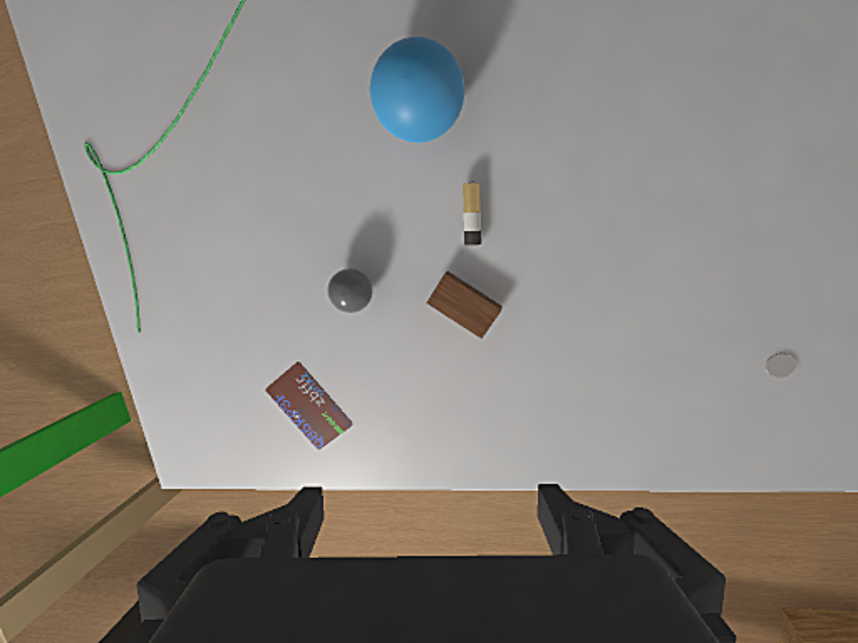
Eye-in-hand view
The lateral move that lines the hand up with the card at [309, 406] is 0.12m to the left.
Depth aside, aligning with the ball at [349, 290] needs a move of 0.07m to the left and 0.03m up.
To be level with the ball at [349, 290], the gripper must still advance 0.27m.
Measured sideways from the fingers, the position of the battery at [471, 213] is 0.04m to the right.
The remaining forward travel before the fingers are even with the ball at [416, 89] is 0.21m.
